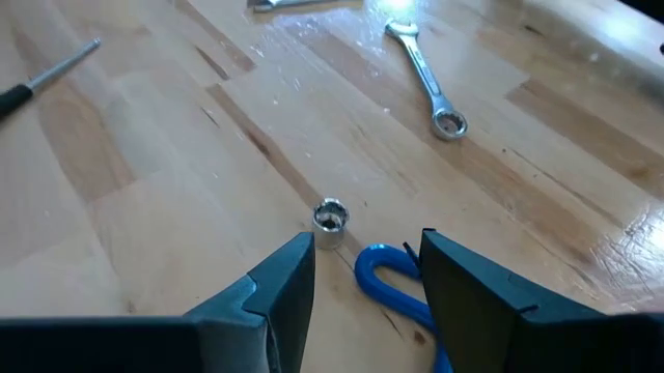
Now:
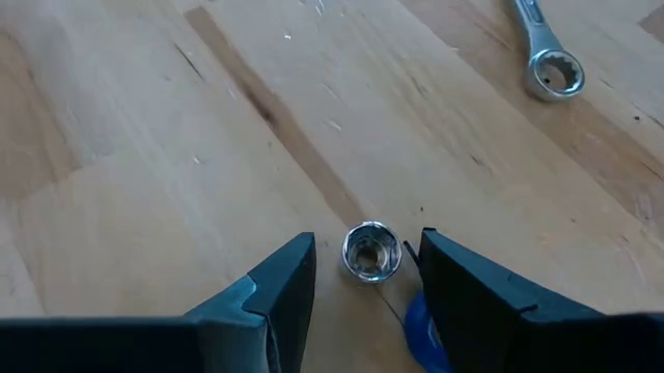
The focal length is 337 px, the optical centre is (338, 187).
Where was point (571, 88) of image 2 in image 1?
[459, 131]
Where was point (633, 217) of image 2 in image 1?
[502, 207]
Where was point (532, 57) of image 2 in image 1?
[434, 114]
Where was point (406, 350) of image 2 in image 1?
[357, 287]
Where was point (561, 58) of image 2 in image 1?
[452, 114]
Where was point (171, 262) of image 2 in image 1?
[199, 237]
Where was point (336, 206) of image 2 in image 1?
[309, 202]
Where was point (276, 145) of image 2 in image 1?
[269, 167]
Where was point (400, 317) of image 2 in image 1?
[353, 267]
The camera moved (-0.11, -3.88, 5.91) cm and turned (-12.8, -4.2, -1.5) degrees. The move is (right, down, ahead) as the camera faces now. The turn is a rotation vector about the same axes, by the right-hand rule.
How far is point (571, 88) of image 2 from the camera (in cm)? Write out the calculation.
Same point in image 1: (459, 131)
Lens distortion: small
Corrected for the turn = (459, 131) rotated by (12.8, 4.2, 1.5) degrees = (500, 50)
Parallax in x = 500 − 571 = -71 px
Pixels from centre = 500 − 338 = 162 px
Depth = (focal length × move right − pixels from centre × move ahead) / parallax = (337 × (-0.11) − 162 × 5.91) / (-71) = (-37.07 − 957.42) / (-71) = -994.49 / (-71) = 14.0 cm
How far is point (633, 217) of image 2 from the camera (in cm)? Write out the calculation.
Same point in image 1: (502, 207)
Lens distortion: small
Corrected for the turn = (502, 207) rotated by (12.8, 4.2, 1.5) degrees = (536, 135)
Parallax in x = 536 − 633 = -97 px
Pixels from centre = 536 − 338 = 198 px
Depth = (focal length × move right − pixels from centre × move ahead) / parallax = (337 × (-0.11) − 198 × 5.91) / (-97) = (-37.07 − 1170.18) / (-97) = -1207.25 / (-97) = 12.4 cm
